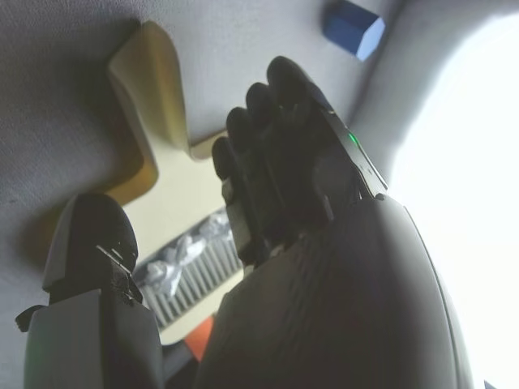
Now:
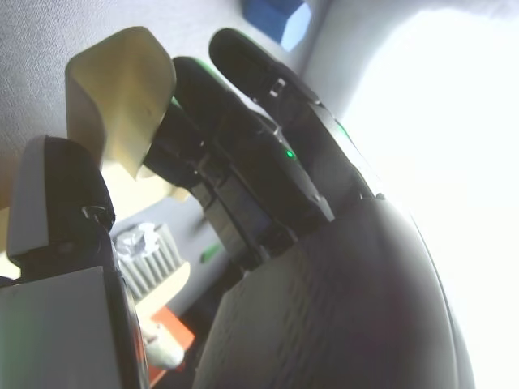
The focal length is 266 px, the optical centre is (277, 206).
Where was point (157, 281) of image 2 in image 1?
[229, 268]
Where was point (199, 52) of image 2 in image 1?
hidden
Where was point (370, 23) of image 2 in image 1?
[439, 30]
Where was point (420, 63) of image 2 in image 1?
[492, 66]
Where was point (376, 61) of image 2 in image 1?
[445, 66]
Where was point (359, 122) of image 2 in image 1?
[426, 126]
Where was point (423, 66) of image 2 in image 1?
[496, 69]
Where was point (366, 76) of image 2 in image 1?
[434, 81]
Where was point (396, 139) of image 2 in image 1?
[466, 143]
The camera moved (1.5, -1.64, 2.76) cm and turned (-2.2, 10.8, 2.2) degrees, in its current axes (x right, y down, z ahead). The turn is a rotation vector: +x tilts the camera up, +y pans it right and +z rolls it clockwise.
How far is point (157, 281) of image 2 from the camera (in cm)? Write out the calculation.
Match in image 1: (229, 268)
Lens distortion: small
With the camera's turn undone = (229, 268) rotated by (2.2, -10.8, -2.2) degrees = (178, 263)
Parallax in x = 178 - 157 = 21 px
Pixels from centre = 178 - 277 = -99 px
Depth = (focal length * move right - pixels from centre * move ahead) / parallax = (266 * 1.5 - (-99) * 2.76) / 21 = (399 - (-273.24)) / 21 = 672.24 / 21 = 32.0 cm
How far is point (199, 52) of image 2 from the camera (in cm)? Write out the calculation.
Match in image 1: hidden, so can't triangulate
Estimated depth: about 18.4 cm
